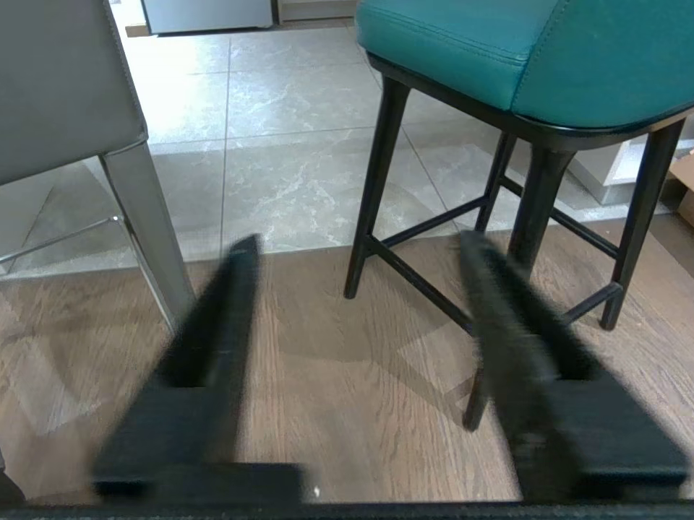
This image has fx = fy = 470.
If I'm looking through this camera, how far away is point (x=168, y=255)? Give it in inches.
About 23.0 inches from the camera.
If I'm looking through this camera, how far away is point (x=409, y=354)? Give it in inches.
About 36.4 inches from the camera.
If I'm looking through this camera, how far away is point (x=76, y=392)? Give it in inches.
About 33.2 inches from the camera.
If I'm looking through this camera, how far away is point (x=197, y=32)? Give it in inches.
About 90.4 inches from the camera.
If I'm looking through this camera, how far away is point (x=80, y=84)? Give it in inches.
About 16.4 inches from the camera.
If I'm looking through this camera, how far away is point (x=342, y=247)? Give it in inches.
About 45.5 inches from the camera.
